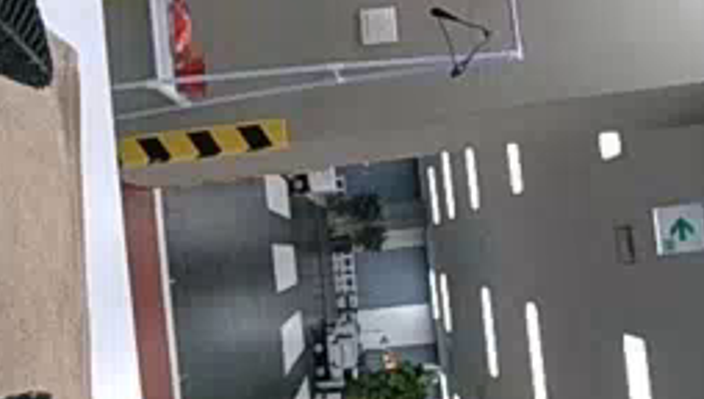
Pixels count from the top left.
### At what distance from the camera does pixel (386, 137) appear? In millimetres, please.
2369 mm

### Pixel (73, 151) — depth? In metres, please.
0.45 m

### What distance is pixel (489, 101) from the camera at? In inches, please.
84 in

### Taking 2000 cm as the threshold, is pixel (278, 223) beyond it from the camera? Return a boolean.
false

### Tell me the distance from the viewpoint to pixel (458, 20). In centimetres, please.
202 cm

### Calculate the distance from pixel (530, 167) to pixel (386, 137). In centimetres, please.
401 cm

